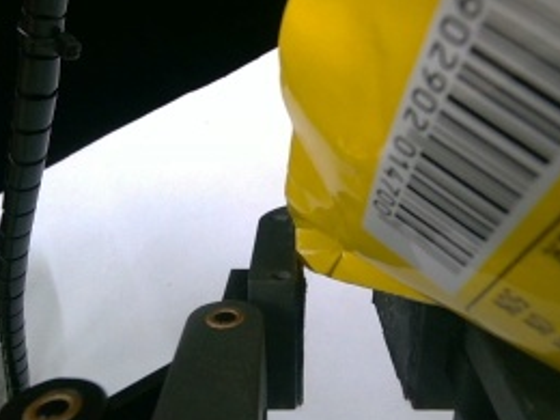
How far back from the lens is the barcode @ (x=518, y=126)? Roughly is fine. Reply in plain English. The estimated depth of the barcode @ (x=518, y=126) from the camera is 5 cm.
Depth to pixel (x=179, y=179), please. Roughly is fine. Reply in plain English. Pixel (x=179, y=179) is at a depth of 34 cm.
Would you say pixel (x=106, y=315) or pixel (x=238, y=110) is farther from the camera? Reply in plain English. Between pixel (x=106, y=315) and pixel (x=238, y=110), the greater distance from the camera belongs to pixel (x=238, y=110).
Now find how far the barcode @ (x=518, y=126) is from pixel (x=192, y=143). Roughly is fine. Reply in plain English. As the crow flies, pixel (x=192, y=143) to the barcode @ (x=518, y=126) is 34 cm.
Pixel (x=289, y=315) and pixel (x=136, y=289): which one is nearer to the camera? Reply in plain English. Comparing pixel (x=289, y=315) and pixel (x=136, y=289), the smaller distance from the camera belongs to pixel (x=289, y=315).
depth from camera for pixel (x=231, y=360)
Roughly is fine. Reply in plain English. Seen from the camera, pixel (x=231, y=360) lies at a depth of 6 cm.
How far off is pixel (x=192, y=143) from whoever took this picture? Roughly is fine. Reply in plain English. Along the camera's viewing axis, pixel (x=192, y=143) is 37 cm out.
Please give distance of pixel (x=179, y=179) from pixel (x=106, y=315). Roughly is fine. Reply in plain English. Between pixel (x=179, y=179) and pixel (x=106, y=315), the distance is 11 cm.
